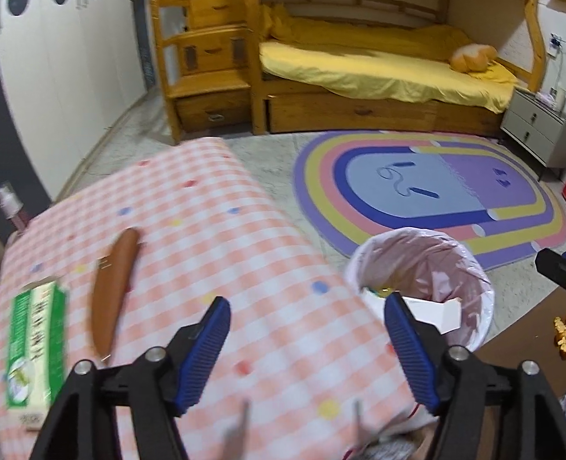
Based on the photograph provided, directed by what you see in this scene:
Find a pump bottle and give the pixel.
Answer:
(9, 205)

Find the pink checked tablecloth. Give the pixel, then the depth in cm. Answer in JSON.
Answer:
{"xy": [202, 219], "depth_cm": 29.3}

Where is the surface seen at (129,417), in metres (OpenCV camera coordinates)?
(-0.124, 0.143, 0.148)

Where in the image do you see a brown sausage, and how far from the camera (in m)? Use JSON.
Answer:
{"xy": [114, 284], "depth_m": 0.221}

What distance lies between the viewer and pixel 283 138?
50.27 inches

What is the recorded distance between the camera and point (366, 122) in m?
1.281

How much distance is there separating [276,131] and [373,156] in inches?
19.55

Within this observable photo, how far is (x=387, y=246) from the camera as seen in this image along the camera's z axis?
467 millimetres

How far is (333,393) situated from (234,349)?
81 mm

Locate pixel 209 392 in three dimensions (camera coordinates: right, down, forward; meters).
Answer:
(-0.056, 0.118, 0.167)

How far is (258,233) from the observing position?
0.276 metres

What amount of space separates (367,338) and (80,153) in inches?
66.19

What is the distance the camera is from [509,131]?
116.4 cm

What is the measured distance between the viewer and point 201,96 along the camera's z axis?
1.214m

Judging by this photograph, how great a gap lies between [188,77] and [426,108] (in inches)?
52.37

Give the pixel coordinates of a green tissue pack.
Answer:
(38, 346)

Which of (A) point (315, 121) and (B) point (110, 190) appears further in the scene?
(A) point (315, 121)

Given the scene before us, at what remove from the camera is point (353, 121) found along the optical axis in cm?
127.3

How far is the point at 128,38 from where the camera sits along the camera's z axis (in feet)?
4.850

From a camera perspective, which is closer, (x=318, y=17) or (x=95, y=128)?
(x=95, y=128)

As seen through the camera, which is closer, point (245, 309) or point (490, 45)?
point (245, 309)
